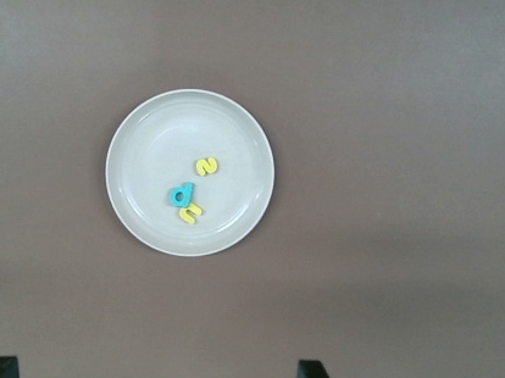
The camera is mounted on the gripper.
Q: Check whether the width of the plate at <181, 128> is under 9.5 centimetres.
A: No
